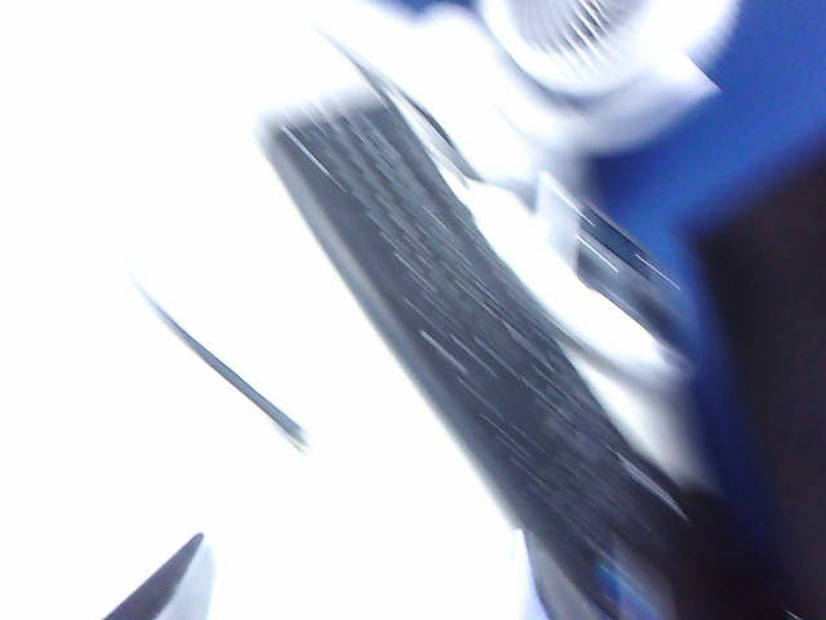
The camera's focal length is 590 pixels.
Counting only the direction the gripper points, the keyboard at (471, 335) is ahead of the jaw tips by 342 millimetres.
The TCP must translate sideways to align with the keyboard at (471, 335), by 44 millimetres right.
